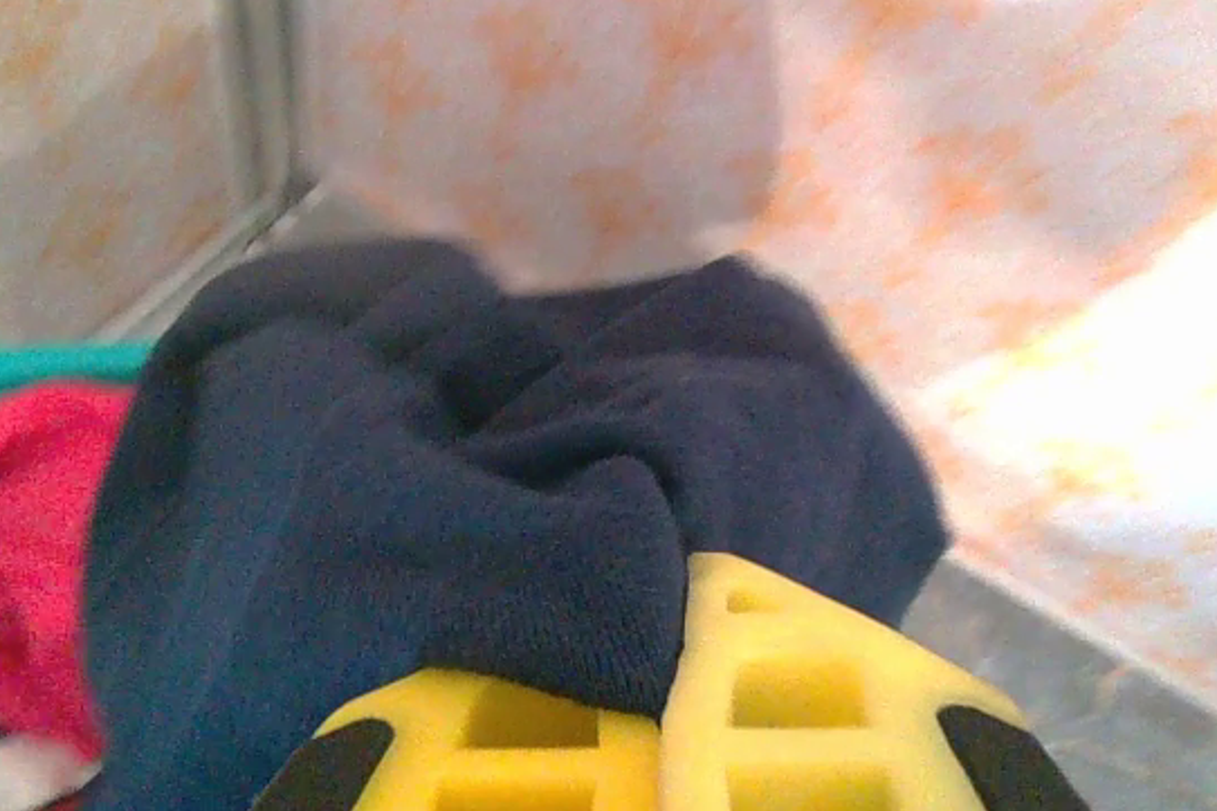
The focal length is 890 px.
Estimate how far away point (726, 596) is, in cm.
8.3
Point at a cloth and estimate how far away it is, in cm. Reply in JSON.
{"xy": [30, 450], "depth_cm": 32.7}
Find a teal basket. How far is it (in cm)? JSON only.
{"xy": [99, 365], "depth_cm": 34.2}
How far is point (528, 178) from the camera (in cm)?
49.4
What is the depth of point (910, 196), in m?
0.40
